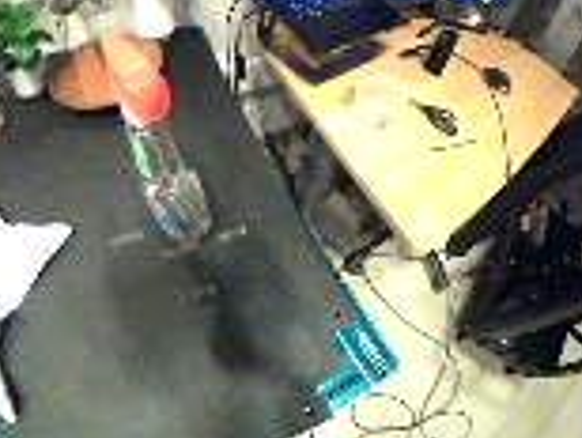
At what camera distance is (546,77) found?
0.842 meters

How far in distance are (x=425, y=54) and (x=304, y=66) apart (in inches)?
17.73

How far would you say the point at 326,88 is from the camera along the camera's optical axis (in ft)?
1.990

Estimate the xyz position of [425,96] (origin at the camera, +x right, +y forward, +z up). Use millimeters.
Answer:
(355, 645, 297)

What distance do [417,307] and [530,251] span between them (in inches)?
23.11

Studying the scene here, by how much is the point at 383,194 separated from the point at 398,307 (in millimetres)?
889

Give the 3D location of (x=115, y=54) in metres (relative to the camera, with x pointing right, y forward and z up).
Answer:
(-0.140, 0.171, 0.113)

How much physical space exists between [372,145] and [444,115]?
23.6cm

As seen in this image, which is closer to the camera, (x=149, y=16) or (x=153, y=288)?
(x=153, y=288)

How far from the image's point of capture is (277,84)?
1.060 metres

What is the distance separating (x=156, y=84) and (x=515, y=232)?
1520 millimetres

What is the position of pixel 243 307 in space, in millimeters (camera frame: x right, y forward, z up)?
(-61, 388, -119)

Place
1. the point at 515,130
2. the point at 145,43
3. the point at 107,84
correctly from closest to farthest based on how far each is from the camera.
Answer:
the point at 107,84 → the point at 145,43 → the point at 515,130

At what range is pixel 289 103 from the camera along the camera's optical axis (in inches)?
47.42

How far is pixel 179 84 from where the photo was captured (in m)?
0.541

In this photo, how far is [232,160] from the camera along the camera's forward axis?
1.578ft

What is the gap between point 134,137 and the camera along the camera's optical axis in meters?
0.238

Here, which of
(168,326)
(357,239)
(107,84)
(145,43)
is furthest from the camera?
(357,239)

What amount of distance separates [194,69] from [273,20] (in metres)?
0.266

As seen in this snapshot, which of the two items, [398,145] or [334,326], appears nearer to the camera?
[334,326]

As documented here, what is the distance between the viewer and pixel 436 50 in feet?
2.099

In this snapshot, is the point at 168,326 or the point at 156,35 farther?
the point at 156,35

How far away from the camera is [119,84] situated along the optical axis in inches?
6.84
